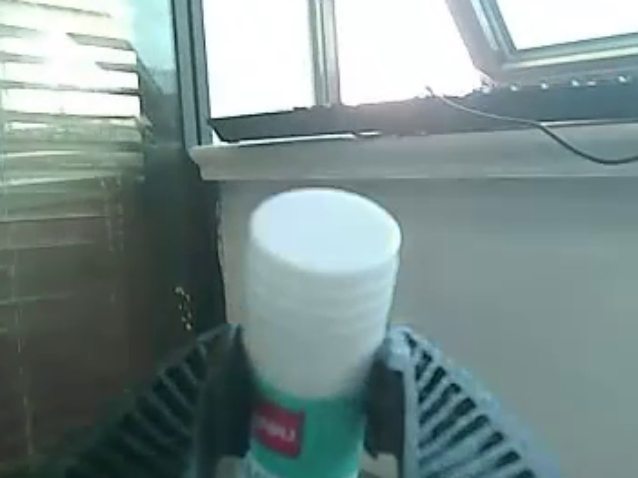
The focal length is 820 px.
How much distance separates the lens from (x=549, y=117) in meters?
0.458

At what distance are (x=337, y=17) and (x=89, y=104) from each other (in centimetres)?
28.6

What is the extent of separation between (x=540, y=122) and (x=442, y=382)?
380 millimetres

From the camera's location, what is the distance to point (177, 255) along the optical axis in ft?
2.639

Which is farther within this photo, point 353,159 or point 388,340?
point 353,159

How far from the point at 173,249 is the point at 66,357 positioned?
138mm

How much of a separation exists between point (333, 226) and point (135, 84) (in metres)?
0.705

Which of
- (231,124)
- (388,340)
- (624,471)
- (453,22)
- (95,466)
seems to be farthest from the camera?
(453,22)

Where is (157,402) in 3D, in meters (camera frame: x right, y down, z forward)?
(-0.021, 0.021, 0.107)

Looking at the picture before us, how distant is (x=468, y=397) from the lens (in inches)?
4.19

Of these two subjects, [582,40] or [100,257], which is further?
[582,40]

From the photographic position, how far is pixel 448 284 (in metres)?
0.578

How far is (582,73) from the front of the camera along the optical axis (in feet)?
2.831

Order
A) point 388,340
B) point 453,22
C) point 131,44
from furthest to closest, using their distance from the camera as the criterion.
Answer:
point 453,22 > point 131,44 > point 388,340

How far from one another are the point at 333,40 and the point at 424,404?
2.649 feet

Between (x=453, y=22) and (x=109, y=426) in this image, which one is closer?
(x=109, y=426)

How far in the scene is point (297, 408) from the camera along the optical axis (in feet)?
0.389

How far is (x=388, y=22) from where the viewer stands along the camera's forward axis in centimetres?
91.5

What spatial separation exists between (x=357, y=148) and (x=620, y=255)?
0.199 meters

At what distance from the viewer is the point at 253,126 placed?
2.179 feet

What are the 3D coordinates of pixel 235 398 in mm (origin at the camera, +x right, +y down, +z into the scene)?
(-12, 23, 118)

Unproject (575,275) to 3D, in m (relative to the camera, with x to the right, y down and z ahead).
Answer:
(0.158, 0.022, 0.503)

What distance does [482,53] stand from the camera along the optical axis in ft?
3.025
